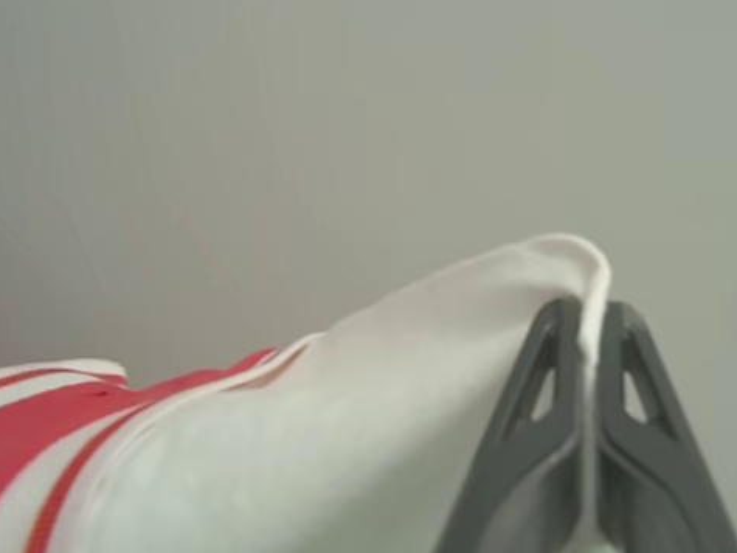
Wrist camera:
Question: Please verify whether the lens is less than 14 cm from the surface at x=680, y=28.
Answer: no

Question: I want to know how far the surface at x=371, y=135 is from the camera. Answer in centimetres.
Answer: 35.9 cm

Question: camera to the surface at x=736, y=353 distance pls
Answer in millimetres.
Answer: 313 mm

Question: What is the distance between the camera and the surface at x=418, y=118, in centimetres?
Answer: 34.5 cm

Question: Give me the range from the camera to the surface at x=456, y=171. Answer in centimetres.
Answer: 34.5 cm

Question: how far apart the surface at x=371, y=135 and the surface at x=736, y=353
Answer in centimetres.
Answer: 19.3 cm

